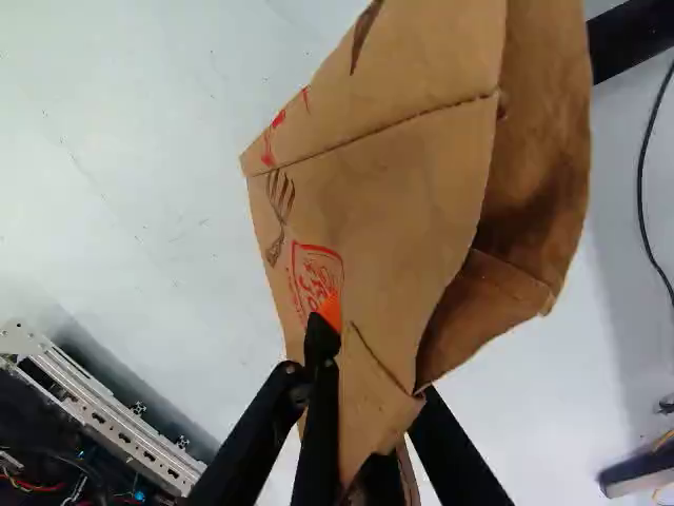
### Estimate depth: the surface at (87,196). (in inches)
13.7 in

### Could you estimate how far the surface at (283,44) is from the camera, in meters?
0.296 m

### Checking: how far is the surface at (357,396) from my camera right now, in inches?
3.7 in

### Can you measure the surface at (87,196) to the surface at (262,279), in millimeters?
268 mm

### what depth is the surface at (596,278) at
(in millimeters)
404 mm

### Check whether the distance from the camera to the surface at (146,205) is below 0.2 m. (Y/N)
N

